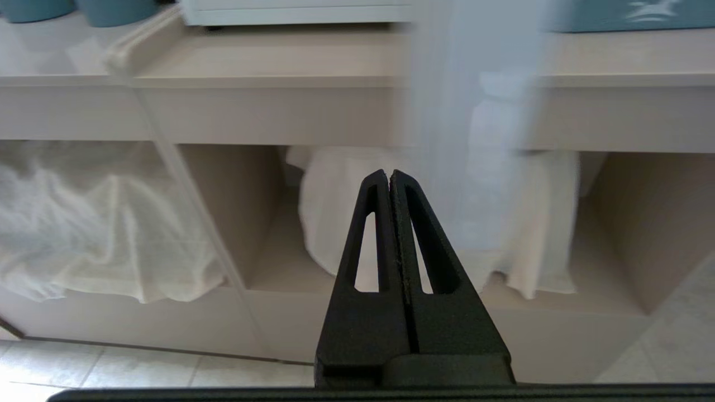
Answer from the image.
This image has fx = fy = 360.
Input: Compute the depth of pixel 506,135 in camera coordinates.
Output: 46 cm
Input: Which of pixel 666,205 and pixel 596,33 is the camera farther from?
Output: pixel 666,205
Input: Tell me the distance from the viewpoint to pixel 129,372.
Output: 109 cm
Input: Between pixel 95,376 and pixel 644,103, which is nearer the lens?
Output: pixel 644,103
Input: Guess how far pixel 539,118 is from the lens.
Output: 43 cm
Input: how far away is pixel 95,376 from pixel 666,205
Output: 152 cm
